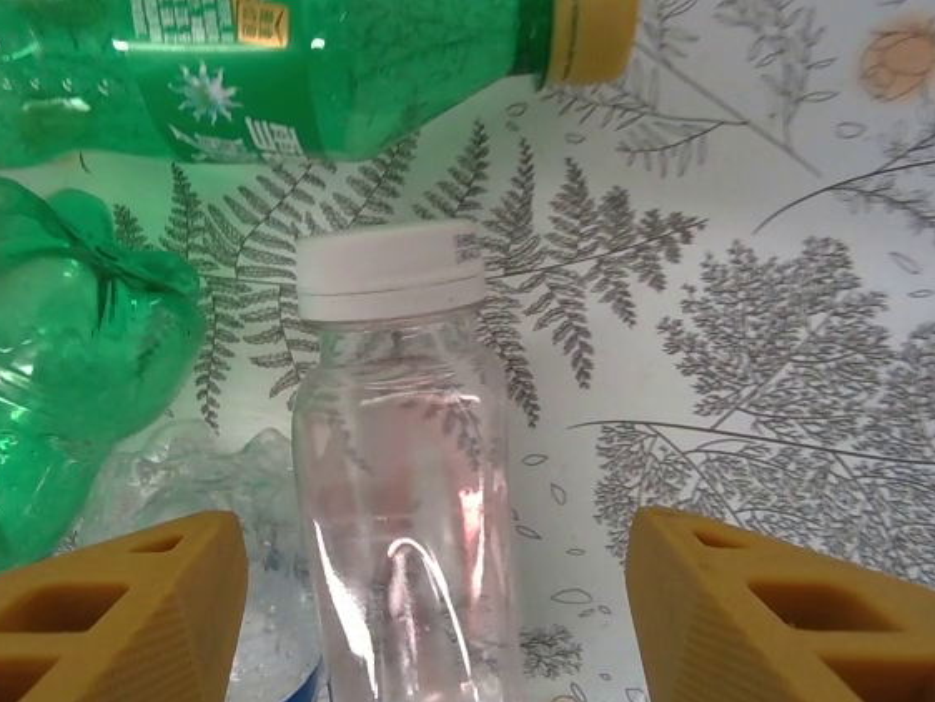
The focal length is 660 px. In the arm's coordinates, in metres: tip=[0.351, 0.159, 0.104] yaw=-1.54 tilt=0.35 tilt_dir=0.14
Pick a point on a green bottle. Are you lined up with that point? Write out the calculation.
Green bottle: pixel (52, 338)
Spot straight below the gripper: (448, 390)
Error right in the picture ~ -0.076 m
Error up in the picture ~ 0.023 m
Picture right, in the arm's axes = (cos(yaw), sin(yaw)) = (cos(-1.54), sin(-1.54)) = (0.031, -1.000)
Picture up, in the arm's axes = (-sin(yaw), cos(yaw)) = (1.000, 0.031)
Move = error right * picture right + error up * picture up = -0.076 * (0.031, -1.000) + 0.023 * (1.000, 0.031) = (0.021, 0.077) m
Target = tip + move = (0.351, 0.159) + (0.021, 0.077) = (0.372, 0.236) m
Distance to move = sqrt(0.021**2 + 0.077**2) = 0.080 m
Lined up (within 0.02 m)? 0.080 >= 0.02, so no
